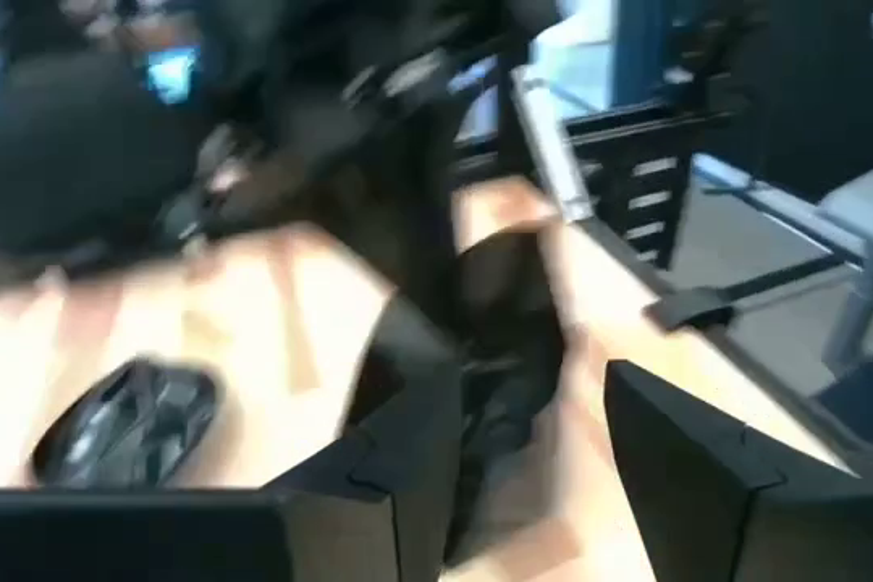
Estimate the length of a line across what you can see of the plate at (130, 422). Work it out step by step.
True span ≈ 7.5 cm
Opposite edges: (55, 422), (209, 422)
Span in pixels = 209 - 55 = 154 px
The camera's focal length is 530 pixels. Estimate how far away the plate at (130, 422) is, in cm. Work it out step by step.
Distance = focal length · true span / span in pixels = 530 · 7.5 / 154 = 25.8 cm
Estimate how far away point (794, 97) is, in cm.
188.4
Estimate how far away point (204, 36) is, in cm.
12.5
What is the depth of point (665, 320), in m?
0.35
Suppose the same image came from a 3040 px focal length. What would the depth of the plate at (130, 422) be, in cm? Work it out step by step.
Distance = focal length · true span / span in pixels = 3040 · 7.5 / 154 = 148.1 cm
